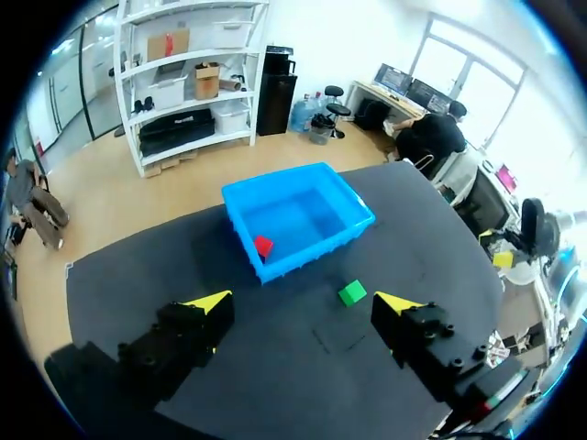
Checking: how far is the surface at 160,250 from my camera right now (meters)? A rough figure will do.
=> 0.28 m
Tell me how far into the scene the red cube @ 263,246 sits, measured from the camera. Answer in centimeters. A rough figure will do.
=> 30 cm
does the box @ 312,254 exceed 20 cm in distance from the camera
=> yes
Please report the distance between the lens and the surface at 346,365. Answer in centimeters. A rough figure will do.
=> 24 cm
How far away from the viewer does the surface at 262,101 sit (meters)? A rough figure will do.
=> 1.54 m
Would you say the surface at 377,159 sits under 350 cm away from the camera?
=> yes
